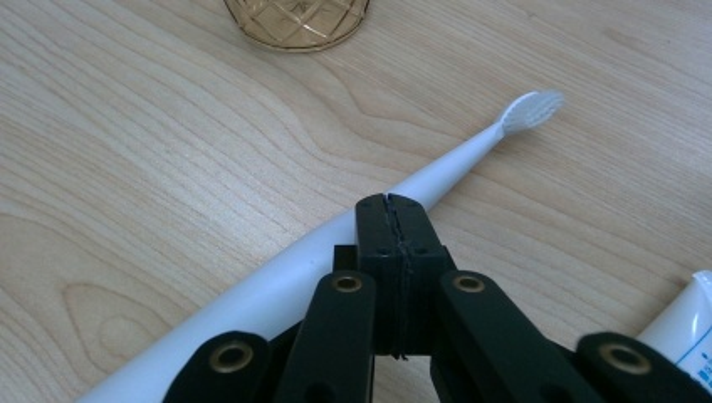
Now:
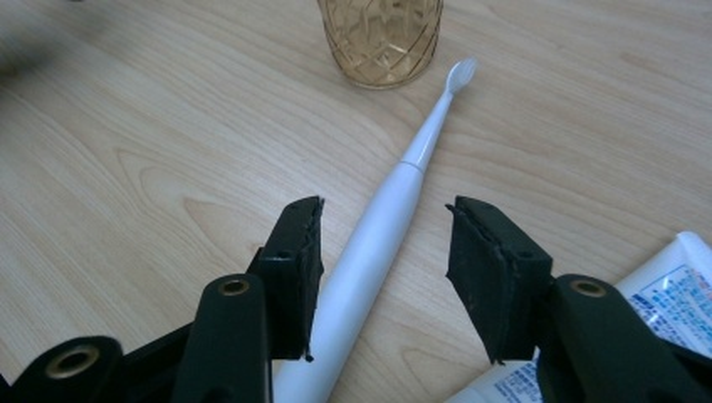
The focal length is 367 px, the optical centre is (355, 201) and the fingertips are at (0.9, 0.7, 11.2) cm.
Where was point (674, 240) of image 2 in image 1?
[691, 284]
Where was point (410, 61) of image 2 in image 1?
[333, 14]
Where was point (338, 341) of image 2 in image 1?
out of view
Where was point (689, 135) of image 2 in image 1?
[691, 136]
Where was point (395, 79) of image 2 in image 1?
[313, 41]
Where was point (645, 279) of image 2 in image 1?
[668, 347]
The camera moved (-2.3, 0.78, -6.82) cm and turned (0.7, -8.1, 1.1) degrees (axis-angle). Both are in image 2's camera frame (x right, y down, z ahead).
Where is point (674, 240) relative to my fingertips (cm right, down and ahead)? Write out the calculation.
Same point in image 1: (691, 284)
Lens distortion: small
With the camera's turn undone = (691, 284) rotated by (-0.7, 8.1, -1.1) degrees = (805, 295)
Parallax in x = 805 − 674 = 131 px
Pixels from centre = 805 − 355 = 450 px
Depth = (focal length × move right − pixels from centre × move ahead) / parallax = (367 × (-2.3) − 450 × (-6.82)) / 131 = (-844.1 − (-3069)) / 131 = 2224.9 / 131 = 17.0 cm
Right of the camera ≈ 15.0 cm
Down from the camera ≈ 1.9 cm
Offset = (right, down, depth) − fingertips = (15.0, 1.9, 17.0) − (0.9, 0.7, 11.2) = (14.1, 1.2, 5.8) cm
Between the fingers? no
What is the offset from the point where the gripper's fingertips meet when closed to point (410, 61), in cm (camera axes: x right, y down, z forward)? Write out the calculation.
Same point in image 1: (333, 14)
Lens distortion: small
With the camera's turn undone = (333, 14) rotated by (-0.7, 8.1, -1.1) degrees = (381, 19)
Parallax in y = 19 − 61 = -42 px
Pixels from centre = 19 − 201 = -182 px
Depth = (focal length × move down − pixels from centre × move ahead) / parallax = (367 × 0.78 − (-182) × (-6.82)) / (-42) = (286.26 − 1241.24) / (-42) = -954.98 / (-42) = 22.7 cm
Right of the camera = (x − centre x) × depth / focal length = (410 − 355) × 22.7 / 367 = 3.4 cm
Down from the camera = (y − centre y) × depth / focal length = (61 − 201) × 22.7 / 367 = -8.7 cm
Offset = (right, down, depth) − fingertips = (3.4, -8.7, 22.7) − (0.9, 0.7, 11.2) = (2.5, -9.4, 11.5) cm
Between the fingers? no
